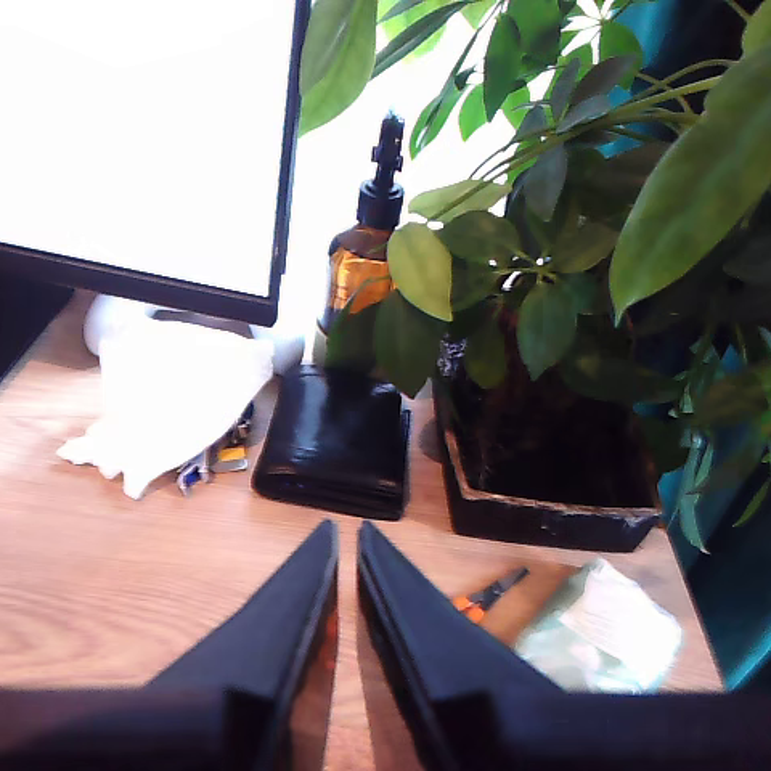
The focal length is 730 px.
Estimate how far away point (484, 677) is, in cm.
8.0
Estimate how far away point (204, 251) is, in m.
0.39
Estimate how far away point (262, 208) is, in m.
0.37
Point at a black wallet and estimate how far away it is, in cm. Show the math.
Position in the image: (333, 456)
Endpoints: (270, 427), (406, 453)
Apparent span = √((406 − 270)² + (453 − 427)²) = 138 px
Real span ≈ 8.9 cm
Distance from the camera = focal length × real span ÷ apparent span = 730 × 8.9 ÷ 138 = 47.1 cm
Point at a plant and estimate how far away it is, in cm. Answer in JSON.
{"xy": [715, 220], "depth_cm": 15.9}
